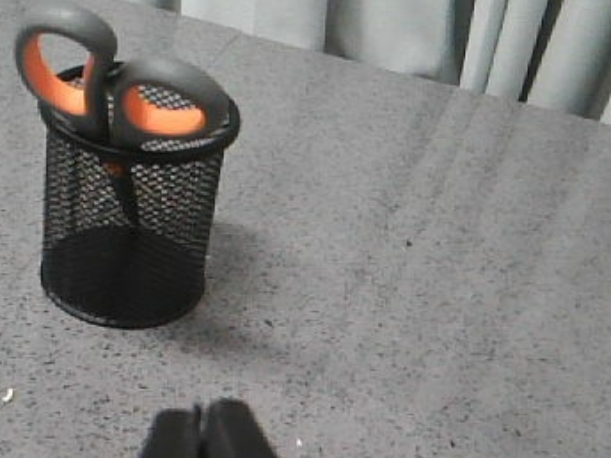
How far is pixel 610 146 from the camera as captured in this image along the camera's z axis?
0.669m

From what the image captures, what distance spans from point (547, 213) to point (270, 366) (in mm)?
250

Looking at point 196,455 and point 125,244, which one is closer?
point 196,455

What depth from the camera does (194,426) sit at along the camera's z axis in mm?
104

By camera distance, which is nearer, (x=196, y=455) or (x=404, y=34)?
(x=196, y=455)

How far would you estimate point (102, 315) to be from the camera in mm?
393

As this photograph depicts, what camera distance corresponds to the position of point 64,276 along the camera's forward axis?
387 mm

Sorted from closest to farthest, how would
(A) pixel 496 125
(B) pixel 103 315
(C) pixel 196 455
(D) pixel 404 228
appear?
(C) pixel 196 455 → (B) pixel 103 315 → (D) pixel 404 228 → (A) pixel 496 125

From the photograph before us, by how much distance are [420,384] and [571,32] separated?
418 millimetres

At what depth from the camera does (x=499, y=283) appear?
489 millimetres

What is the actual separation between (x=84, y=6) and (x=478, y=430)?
0.514 metres

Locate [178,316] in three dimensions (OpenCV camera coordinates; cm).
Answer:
(-6.0, 4.2, 40.8)

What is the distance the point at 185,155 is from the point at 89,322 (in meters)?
0.104

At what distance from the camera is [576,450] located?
1.281ft

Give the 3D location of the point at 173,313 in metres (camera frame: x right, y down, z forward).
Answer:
(-0.062, 0.040, 0.403)

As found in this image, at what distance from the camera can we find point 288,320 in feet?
1.396

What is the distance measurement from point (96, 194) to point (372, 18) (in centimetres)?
45.6

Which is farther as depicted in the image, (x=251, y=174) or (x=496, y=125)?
(x=496, y=125)

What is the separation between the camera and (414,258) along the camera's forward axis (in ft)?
1.620

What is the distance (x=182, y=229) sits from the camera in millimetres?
373

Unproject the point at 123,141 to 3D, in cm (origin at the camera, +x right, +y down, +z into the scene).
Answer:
(-7.0, -3.4, 32.9)

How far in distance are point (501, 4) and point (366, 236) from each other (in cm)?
29.7

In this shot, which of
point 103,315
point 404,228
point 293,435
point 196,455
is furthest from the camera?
point 404,228
